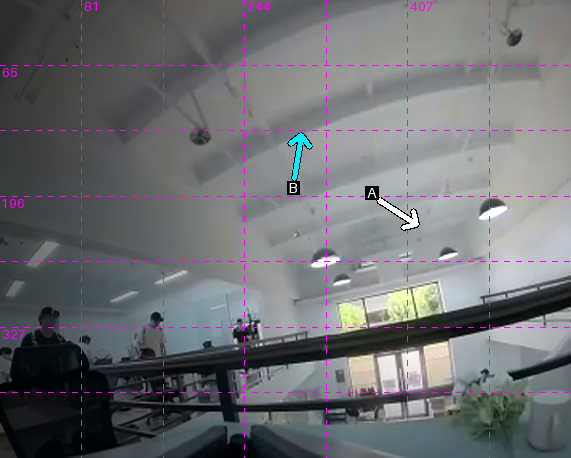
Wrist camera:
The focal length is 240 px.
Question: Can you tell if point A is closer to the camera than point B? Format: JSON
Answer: {"result": false}

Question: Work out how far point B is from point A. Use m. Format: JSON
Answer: {"result_m": 4.42}

